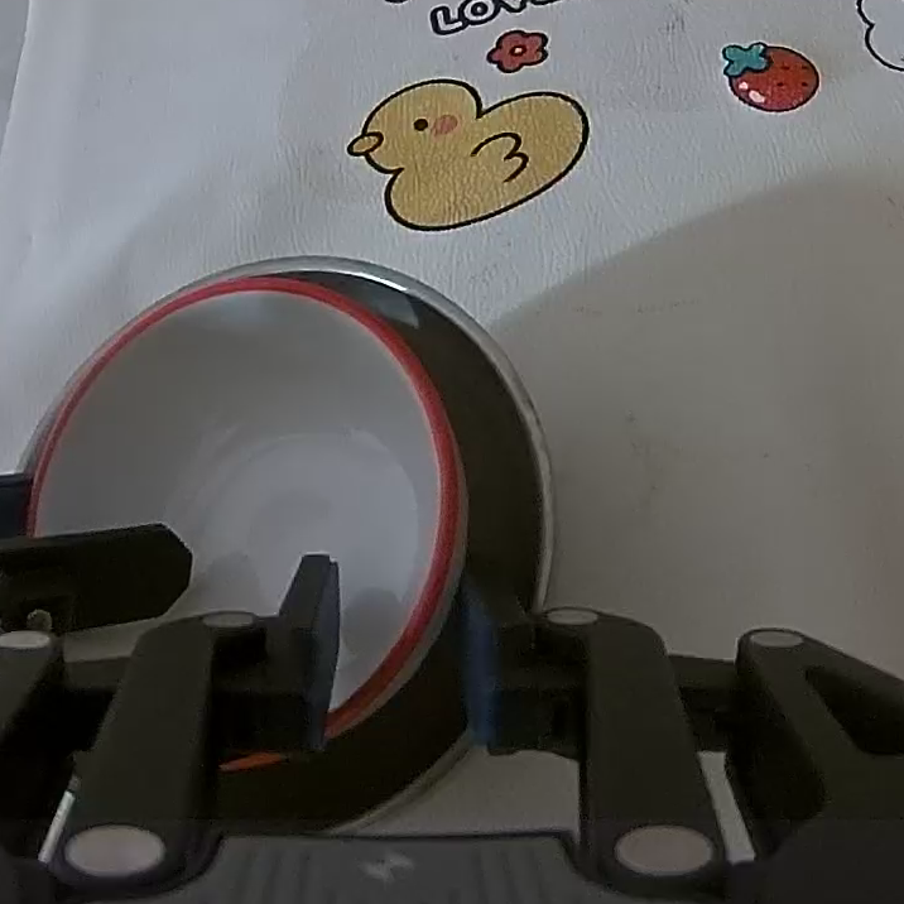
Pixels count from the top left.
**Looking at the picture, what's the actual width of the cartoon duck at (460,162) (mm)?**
The cartoon duck at (460,162) is approximately 59 mm in width.

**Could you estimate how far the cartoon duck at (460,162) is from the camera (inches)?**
In this image, the depth of the cartoon duck at (460,162) is roughly 10.8 in.

